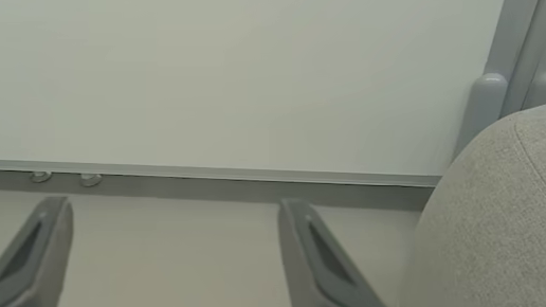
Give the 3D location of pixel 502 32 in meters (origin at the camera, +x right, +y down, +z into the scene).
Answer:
(0.265, -0.141, 0.703)

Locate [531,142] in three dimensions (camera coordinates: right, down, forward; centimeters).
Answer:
(18.0, -0.6, 41.6)

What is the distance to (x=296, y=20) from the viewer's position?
0.69 m

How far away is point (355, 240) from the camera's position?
0.80 metres

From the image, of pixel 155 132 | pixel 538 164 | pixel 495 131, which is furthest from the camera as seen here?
pixel 155 132

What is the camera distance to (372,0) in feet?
2.23

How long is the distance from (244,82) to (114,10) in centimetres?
19.8

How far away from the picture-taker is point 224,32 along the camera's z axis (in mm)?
698

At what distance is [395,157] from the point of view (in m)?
0.80

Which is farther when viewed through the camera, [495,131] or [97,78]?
[97,78]

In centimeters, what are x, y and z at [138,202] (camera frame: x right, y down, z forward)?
(-22.7, 8.1, 86.2)

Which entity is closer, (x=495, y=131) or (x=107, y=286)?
(x=495, y=131)

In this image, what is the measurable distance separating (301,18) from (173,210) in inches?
14.21

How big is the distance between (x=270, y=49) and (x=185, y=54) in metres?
0.11

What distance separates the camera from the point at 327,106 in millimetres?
753

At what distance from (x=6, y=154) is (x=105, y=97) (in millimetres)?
219

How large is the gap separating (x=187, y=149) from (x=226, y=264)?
7.25 inches

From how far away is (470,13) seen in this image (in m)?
0.69

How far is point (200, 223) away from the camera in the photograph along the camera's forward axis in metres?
0.82

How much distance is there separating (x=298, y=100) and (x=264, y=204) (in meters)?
0.20

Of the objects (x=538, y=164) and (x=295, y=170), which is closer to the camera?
(x=538, y=164)

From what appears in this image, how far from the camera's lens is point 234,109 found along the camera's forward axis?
758 mm

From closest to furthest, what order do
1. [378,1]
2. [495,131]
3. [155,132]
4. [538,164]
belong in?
[538,164] < [495,131] < [378,1] < [155,132]
